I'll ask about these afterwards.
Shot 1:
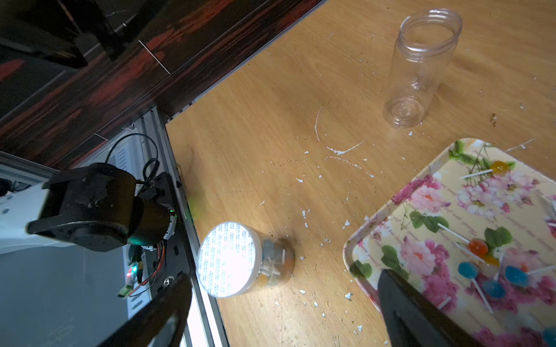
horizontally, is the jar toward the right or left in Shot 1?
Right
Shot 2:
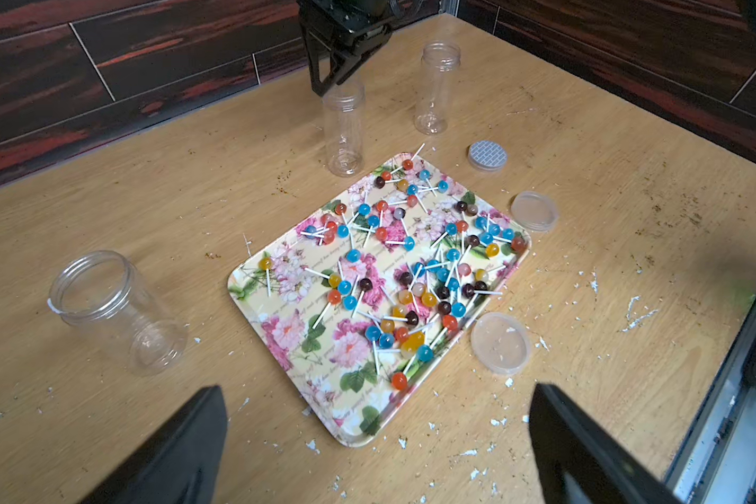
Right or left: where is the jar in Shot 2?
Left
